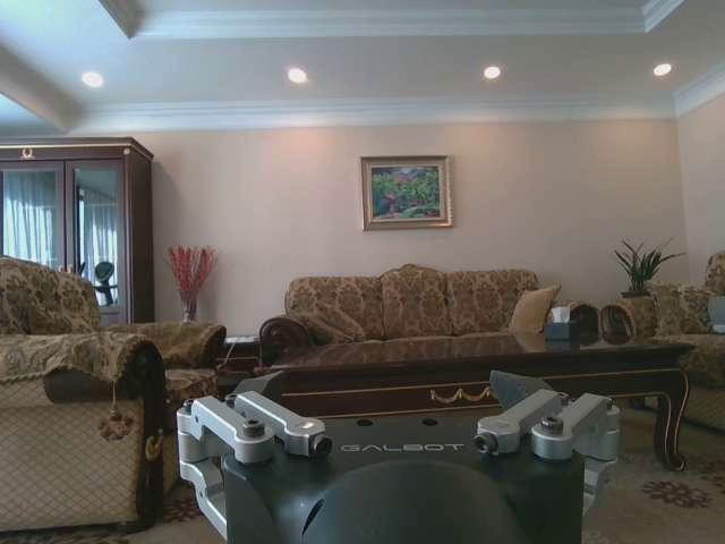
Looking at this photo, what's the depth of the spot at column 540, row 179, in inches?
around 155.7 inches
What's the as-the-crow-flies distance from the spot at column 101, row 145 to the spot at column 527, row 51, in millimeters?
around 3213 millimeters
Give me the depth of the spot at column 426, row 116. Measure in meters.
around 3.919 meters
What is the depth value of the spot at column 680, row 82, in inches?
around 150.6 inches
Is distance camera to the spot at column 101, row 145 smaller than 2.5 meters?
no
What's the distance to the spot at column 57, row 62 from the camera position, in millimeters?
around 3072 millimeters
